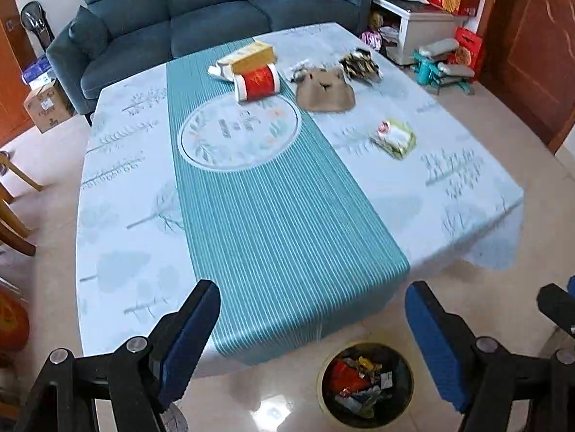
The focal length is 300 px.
Given the trash bin and the table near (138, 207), the farther one from the lens is the trash bin.
Side to side, the width of the green wrapper is about 6.3 cm.
The range from the camera to the green wrapper is 43.2 cm.
